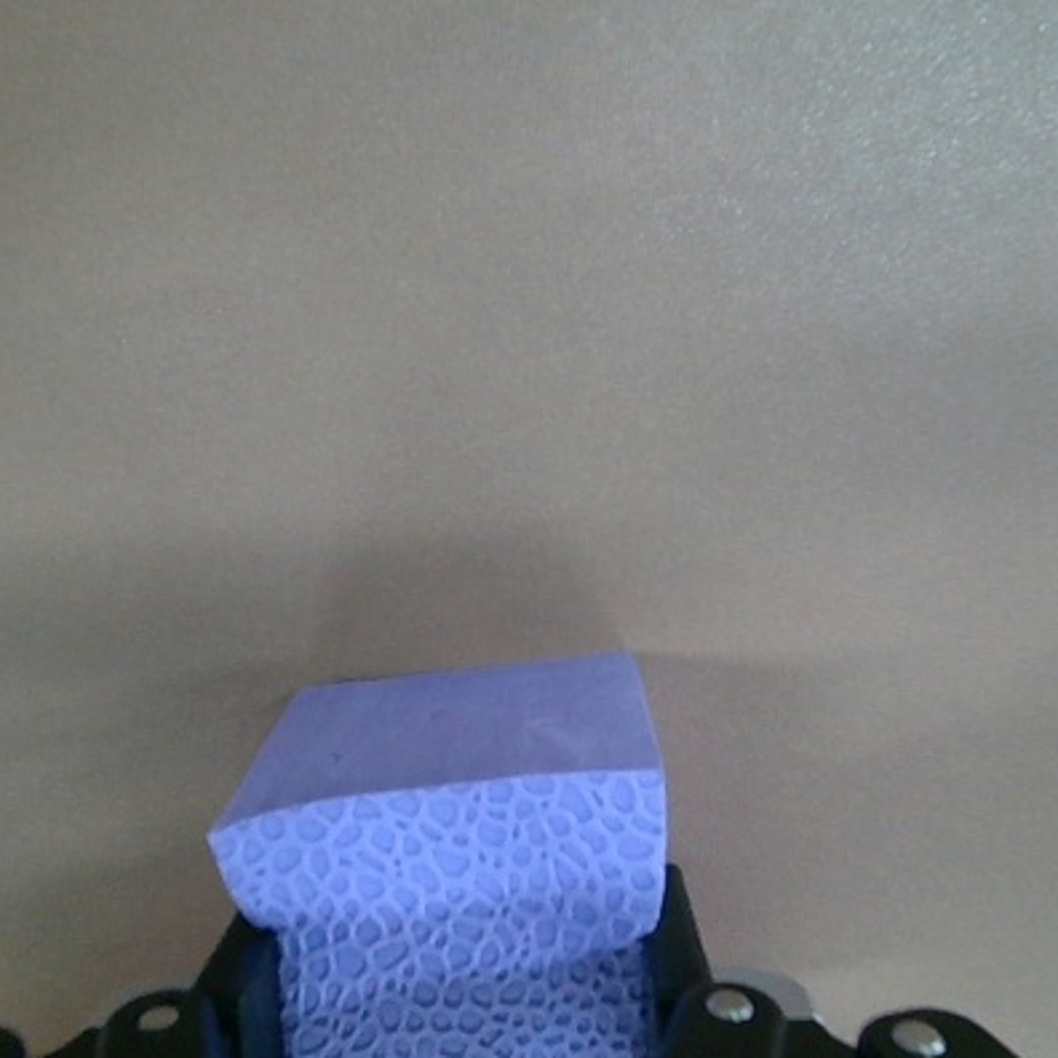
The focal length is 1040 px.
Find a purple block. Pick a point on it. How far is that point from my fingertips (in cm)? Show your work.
Where the fingertips would meet: pixel (469, 915), depth: about 16.4 cm
Purple block: pixel (463, 896), depth: about 13.4 cm
Ahead = object depth - fingertip depth = 13.4 - 16.4 = -3.0 cm
Right of the fingertips: about 0.1 cm
Down from the fingertips: about -1.3 cm
Total distance = sqrt(ahead^2 + right^2 + down^2) = sqrt((-3.0)^2 + 0.1^2 + (-1.3)^2) = 3.3 cm
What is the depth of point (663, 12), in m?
0.171
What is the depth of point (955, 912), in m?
0.197
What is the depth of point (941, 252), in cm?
17.6
